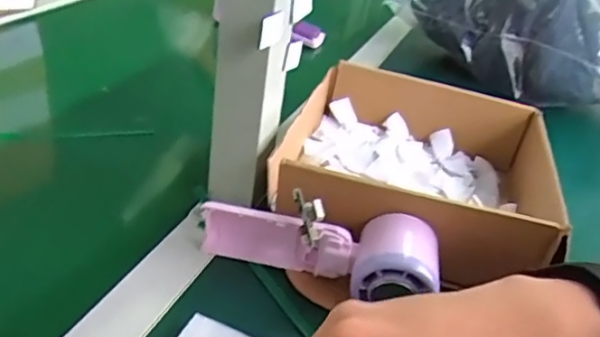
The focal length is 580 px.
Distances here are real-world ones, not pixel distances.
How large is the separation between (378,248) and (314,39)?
0.480 m

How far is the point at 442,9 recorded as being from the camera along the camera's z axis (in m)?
0.741

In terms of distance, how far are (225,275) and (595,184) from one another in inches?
21.06

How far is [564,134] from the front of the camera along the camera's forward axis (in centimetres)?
74.1

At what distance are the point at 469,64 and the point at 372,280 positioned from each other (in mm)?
481

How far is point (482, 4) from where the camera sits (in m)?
0.721

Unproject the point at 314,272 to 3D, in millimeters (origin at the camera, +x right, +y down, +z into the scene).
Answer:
(11, 73, 406)

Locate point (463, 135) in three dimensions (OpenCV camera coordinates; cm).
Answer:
(16.3, -3.3, 57.6)

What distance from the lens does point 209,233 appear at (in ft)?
1.361

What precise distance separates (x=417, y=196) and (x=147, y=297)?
0.192 metres

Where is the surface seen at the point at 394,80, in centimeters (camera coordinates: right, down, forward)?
(9.2, -8.6, 56.4)

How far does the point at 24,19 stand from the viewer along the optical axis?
75.0cm

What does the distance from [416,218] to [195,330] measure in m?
0.163

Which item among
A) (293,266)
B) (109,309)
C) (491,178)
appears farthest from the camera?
(491,178)

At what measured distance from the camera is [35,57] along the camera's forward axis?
793 mm

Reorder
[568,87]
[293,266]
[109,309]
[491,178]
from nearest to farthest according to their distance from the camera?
[109,309] → [293,266] → [491,178] → [568,87]

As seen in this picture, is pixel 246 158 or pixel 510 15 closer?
pixel 246 158

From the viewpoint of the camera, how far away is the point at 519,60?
2.404 ft

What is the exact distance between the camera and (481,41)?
0.742 meters

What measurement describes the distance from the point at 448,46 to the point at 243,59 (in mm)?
463

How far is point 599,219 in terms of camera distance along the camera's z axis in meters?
0.744

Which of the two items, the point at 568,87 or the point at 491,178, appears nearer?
the point at 491,178

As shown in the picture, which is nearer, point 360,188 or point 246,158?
point 360,188
